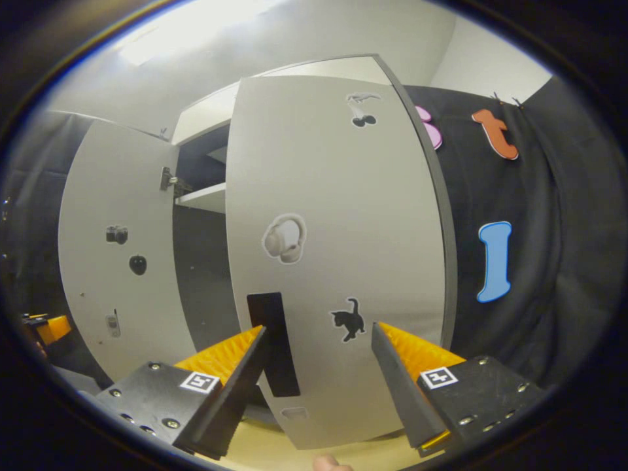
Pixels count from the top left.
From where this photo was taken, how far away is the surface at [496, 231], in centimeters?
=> The surface at [496, 231] sits about 51.4 centimeters away.
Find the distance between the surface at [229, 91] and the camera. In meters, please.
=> Its depth is about 0.377 meters.
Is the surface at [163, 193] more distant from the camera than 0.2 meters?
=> yes
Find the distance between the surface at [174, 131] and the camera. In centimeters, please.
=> Close to 38.3 centimeters.
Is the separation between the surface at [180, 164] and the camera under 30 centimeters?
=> no
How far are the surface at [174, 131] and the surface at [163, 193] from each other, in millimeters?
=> It comes to 196 millimeters.
